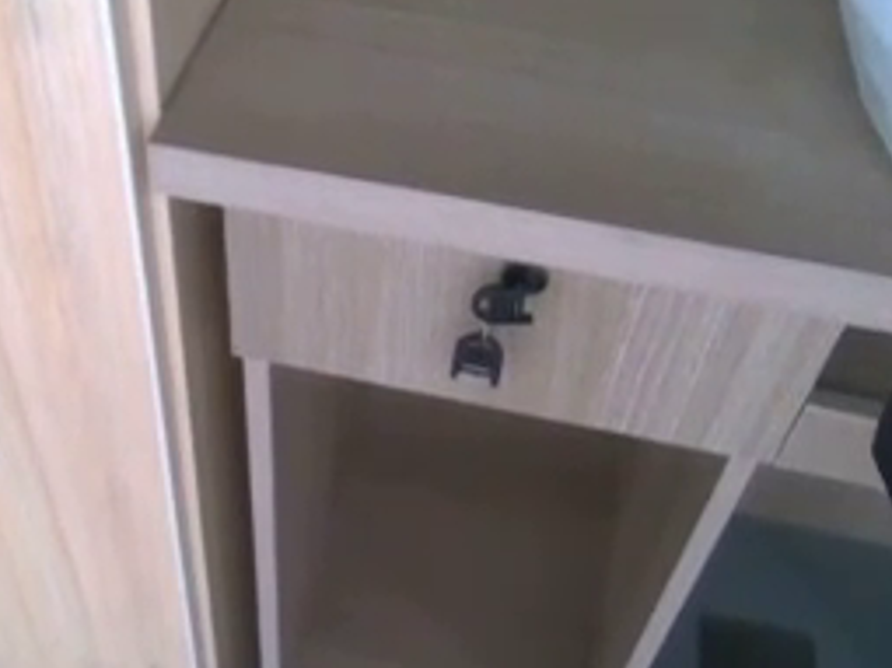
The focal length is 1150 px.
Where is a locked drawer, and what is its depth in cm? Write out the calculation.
Position in the image: (655, 365)
Edge pixels: (233, 284), (808, 392)
Span in the image = √((808 − 233)² + (392 − 284)²) = 585 px
True span ≈ 29.2 cm
Distance = focal length × true span ÷ span in the image = 1150 × 29.2 ÷ 585 = 57.4 cm
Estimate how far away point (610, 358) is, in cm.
57.3
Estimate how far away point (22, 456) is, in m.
0.732
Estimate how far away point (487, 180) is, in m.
0.510
